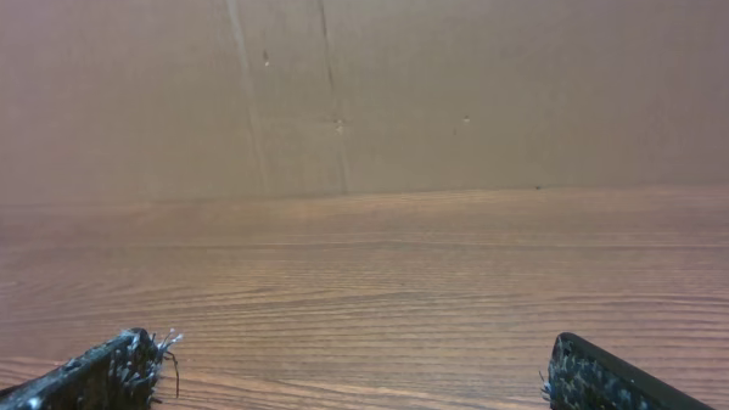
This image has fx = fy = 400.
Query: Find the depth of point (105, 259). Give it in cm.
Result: 55.0
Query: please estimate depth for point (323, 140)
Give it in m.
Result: 0.629
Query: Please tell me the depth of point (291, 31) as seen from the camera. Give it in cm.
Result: 56.8
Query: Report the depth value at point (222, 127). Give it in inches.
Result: 25.7
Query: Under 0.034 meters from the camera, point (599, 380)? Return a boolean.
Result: false
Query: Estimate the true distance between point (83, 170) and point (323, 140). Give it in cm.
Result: 48.8
